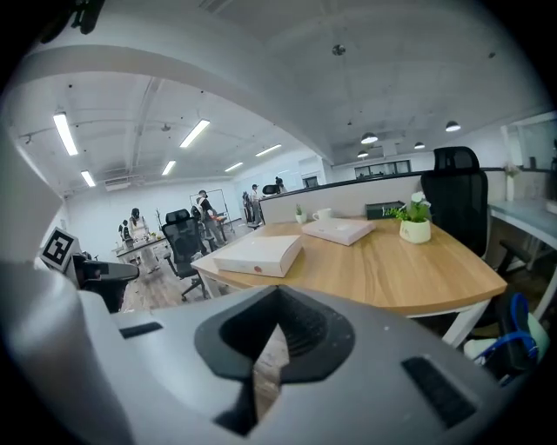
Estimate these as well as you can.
Given 0.3 meters, is the spot at pixel [250, 250] nearer the camera than that?
no
the depth at the spot at pixel [218, 140] in m? Leave out the unit.
4.01
Estimate the distance between the camera and the spot at pixel [358, 218]. (in m) Leave out the unit.
0.80
Is the spot at pixel [177, 150] more in the foreground than the spot at pixel [192, 238]?
no
Quick check: how far is the spot at pixel [177, 150] from the spot at pixel [218, 140] in m? Leave out the unit.
1.56
Can you tell how far the spot at pixel [302, 212] is from the camera in m? Leave out the unit.
1.03
